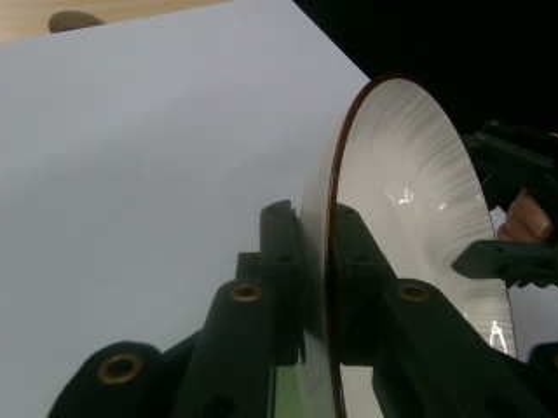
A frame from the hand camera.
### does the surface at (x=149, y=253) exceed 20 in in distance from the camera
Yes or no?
no

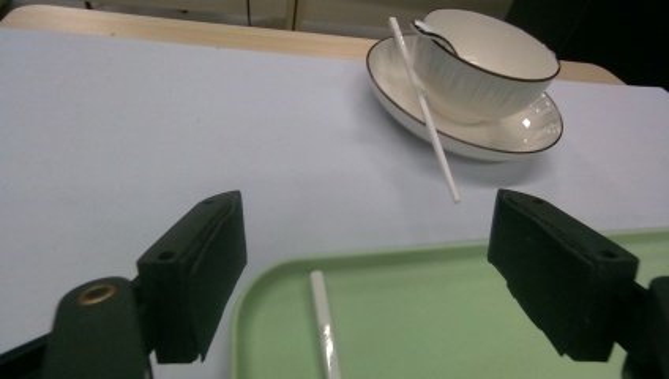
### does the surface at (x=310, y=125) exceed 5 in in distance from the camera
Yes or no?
yes

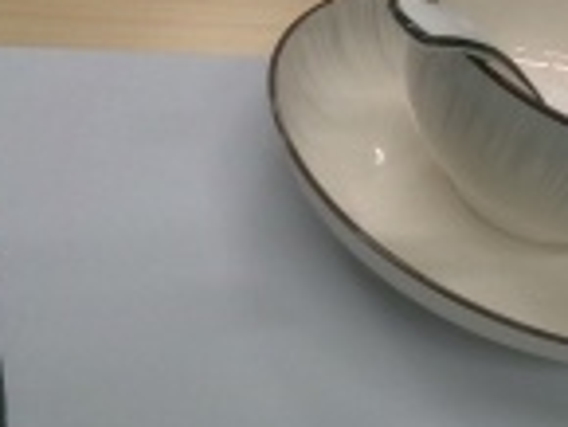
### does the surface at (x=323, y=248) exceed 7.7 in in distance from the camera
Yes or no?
yes

